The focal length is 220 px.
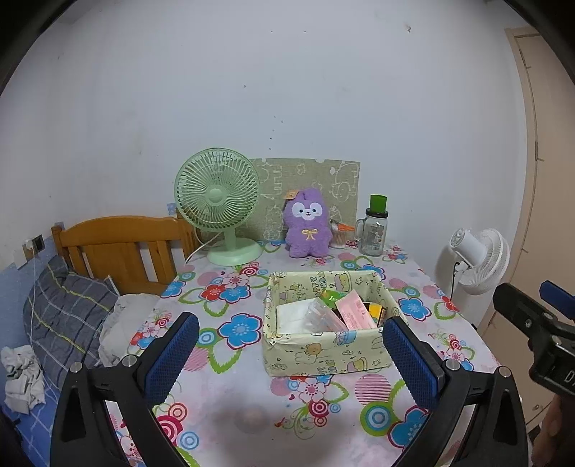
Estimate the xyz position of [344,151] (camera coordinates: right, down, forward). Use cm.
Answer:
(18.0, -33.0, 66.6)

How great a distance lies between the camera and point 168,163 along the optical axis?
2.121 feet

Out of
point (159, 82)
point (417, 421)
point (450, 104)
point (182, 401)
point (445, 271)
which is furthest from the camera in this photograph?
point (445, 271)

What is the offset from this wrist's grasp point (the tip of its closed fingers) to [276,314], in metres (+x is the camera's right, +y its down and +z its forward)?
(-0.021, 0.069, 0.221)

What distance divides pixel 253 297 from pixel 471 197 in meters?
0.998

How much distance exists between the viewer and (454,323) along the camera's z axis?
36.5 centimetres

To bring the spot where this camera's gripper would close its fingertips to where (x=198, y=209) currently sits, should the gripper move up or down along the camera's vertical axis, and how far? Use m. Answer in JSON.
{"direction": "up", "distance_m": 0.136}

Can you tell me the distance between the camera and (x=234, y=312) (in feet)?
1.417

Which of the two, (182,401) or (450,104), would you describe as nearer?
(182,401)

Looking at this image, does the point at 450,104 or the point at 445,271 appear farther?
the point at 445,271

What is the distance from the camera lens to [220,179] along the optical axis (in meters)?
0.479

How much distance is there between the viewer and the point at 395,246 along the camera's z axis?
735 millimetres

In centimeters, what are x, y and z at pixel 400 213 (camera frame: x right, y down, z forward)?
(41.7, -14.2, 75.8)

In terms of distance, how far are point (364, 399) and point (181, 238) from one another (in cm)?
72.8

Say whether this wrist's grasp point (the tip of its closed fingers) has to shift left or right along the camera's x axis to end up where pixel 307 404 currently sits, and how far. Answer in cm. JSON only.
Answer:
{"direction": "right", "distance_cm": 2.4}

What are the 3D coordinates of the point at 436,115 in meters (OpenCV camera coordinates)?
(0.569, -0.526, 0.595)

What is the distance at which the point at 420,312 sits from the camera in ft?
1.344

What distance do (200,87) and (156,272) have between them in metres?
0.727

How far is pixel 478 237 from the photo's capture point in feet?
2.226

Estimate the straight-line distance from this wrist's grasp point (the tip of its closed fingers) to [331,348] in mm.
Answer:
163

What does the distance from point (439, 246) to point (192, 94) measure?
1.143 m

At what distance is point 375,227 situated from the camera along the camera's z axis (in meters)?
0.630

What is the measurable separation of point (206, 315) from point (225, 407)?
213mm

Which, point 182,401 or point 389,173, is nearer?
point 182,401

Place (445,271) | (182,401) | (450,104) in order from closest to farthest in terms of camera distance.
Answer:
(182,401)
(450,104)
(445,271)

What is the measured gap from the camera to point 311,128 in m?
0.632

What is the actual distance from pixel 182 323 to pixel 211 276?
1.609 ft
